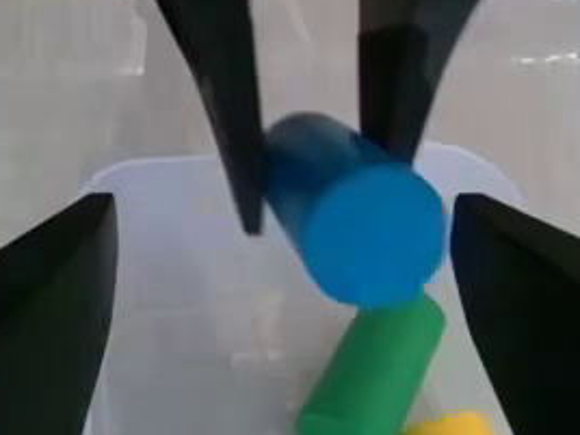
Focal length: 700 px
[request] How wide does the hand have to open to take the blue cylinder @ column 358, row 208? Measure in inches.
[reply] 1.1
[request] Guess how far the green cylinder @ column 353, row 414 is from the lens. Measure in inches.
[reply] 8.5
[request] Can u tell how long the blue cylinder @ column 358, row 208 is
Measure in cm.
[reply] 4.5
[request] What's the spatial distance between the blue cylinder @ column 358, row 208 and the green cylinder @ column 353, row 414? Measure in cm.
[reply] 10.9
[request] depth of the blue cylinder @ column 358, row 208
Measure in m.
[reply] 0.138
